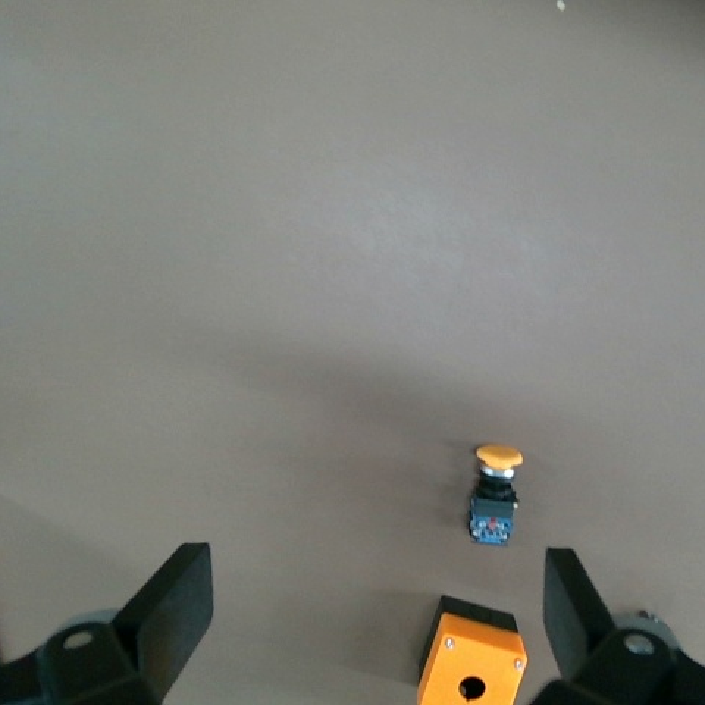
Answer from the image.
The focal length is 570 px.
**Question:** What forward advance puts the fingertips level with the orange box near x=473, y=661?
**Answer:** 0.269 metres

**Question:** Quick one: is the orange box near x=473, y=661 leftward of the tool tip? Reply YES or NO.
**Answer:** NO

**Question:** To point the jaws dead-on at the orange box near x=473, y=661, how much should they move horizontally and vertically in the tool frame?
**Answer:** 0.056 metres right, 0.221 metres down

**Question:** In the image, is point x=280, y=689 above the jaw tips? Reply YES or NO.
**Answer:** NO

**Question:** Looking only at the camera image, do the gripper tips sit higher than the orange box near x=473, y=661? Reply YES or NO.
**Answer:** YES

